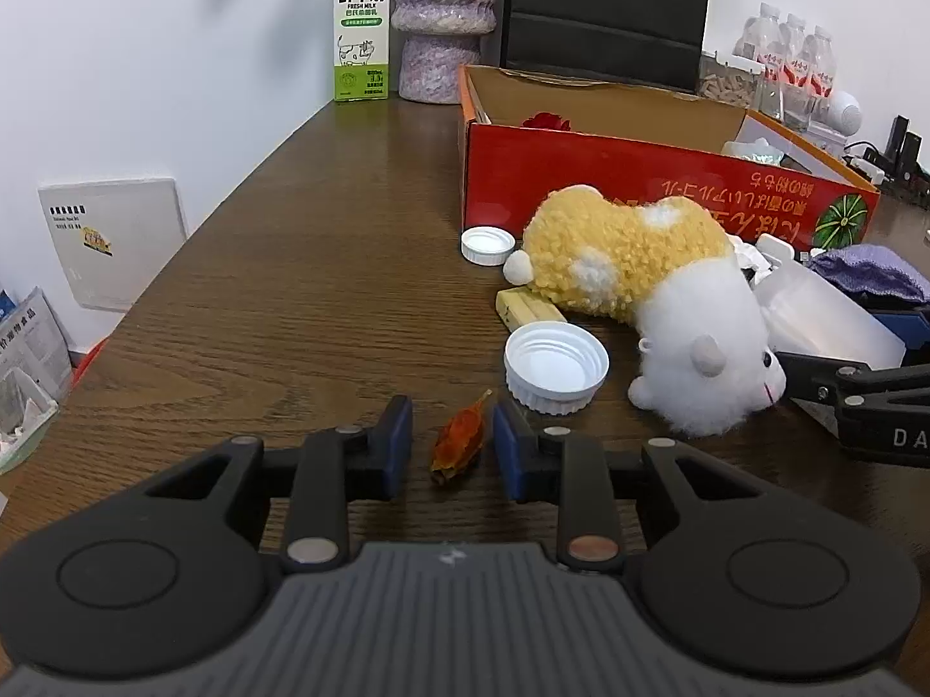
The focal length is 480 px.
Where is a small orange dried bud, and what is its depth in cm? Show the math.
Pixel: (460, 436)
Edges: (445, 424), (481, 448)
Size in pixels = sqrt((481 - 445)**2 + (448 - 424)**2) = 43 px
Actual size ~ 1.5 cm
Depth = focal length * actual size / size in pixels = 480 * 1.5 / 43 = 16.7 cm
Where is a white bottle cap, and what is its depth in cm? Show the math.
Pixel: (556, 366)
Edges: (505, 347), (599, 387)
Size in pixels = sqrt((599 - 505)**2 + (387 - 347)**2) = 102 px
Actual size ~ 3.9 cm
Depth = focal length * actual size / size in pixels = 480 * 3.9 / 102 = 18.4 cm
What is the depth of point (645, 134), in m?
0.465
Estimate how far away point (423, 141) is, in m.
0.447
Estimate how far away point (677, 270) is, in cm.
18.7
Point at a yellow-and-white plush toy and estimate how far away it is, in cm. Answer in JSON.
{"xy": [645, 287], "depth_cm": 19.5}
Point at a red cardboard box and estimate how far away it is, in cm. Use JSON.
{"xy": [651, 185], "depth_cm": 26.2}
